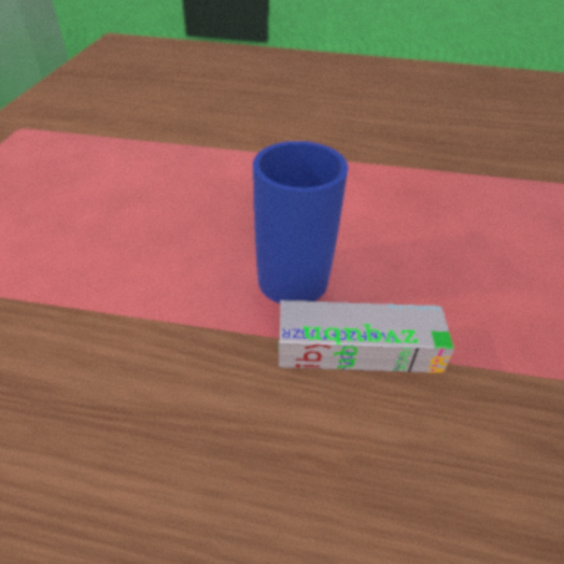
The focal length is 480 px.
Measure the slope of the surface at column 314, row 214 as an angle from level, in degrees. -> 89
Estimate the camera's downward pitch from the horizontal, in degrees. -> 44
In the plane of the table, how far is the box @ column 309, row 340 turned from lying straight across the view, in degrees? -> 1
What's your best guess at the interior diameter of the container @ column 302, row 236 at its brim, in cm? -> 4.3
